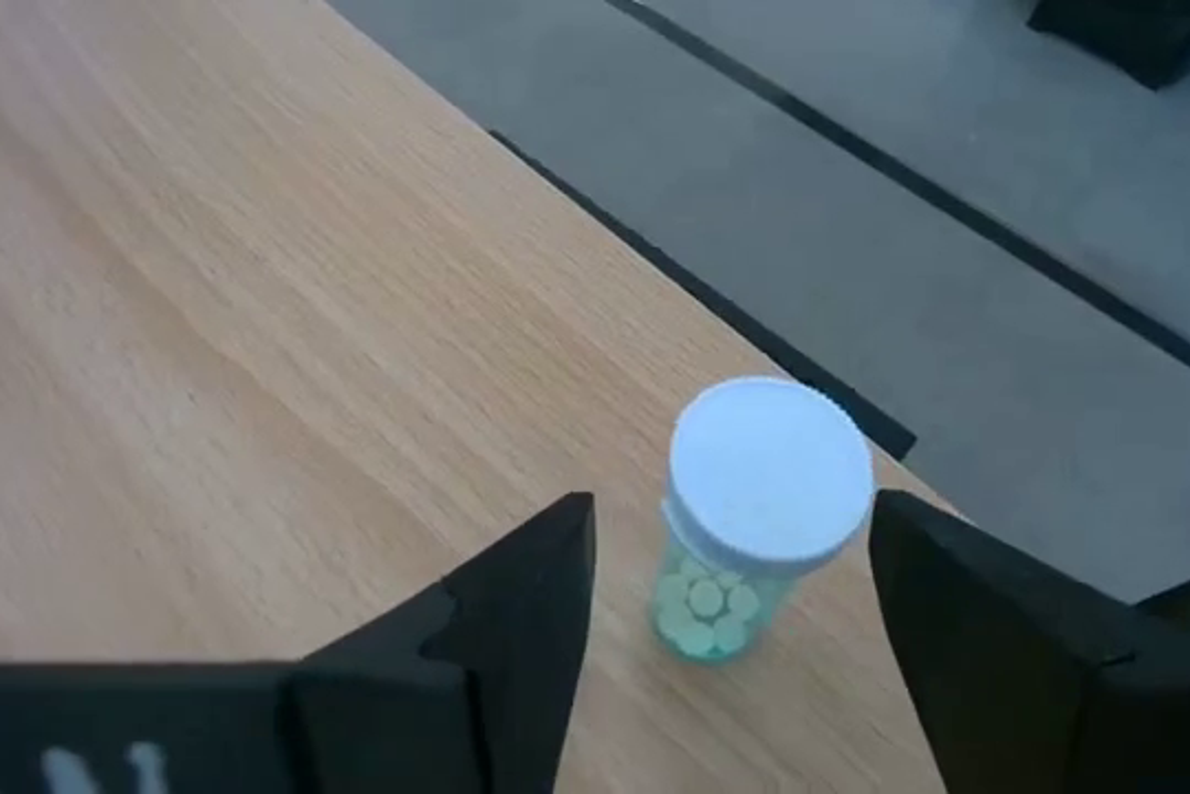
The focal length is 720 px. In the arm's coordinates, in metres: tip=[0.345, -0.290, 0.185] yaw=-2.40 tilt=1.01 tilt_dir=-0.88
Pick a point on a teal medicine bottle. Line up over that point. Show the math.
Teal medicine bottle: pixel (761, 519)
Spot straight below the gripper: (739, 522)
Offset right in the image ≈ 0.000 m
Offset up in the image ≈ -0.009 m
Image right, in the arm's axes = (cos(yaw), sin(yaw)) = (cos(-2.40), sin(-2.40)) = (-0.737, -0.675)
Image up, in the arm's axes = (-sin(yaw), cos(yaw)) = (0.675, -0.737)
Move = offset right × image right + offset up × image up = 0.000 × (-0.737, -0.675) + (-0.009) × (0.675, -0.737) = (-0.006, 0.007) m
Goal = tip + move = (0.345, -0.290) + (-0.006, 0.007) = (0.339, -0.283) m
Distance to move = √((-0.006)² + 0.007²) = 0.009 m
Lined up before the move (within 0.02 m)? 0.009 < 0.02, so yes
